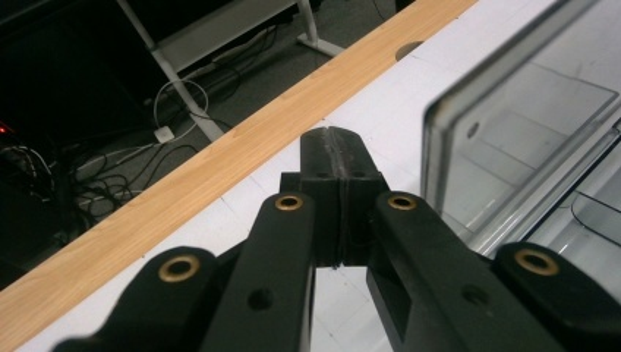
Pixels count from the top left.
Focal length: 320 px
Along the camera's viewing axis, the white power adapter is 152.4 cm out.
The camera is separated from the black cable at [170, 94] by 150.9 cm.
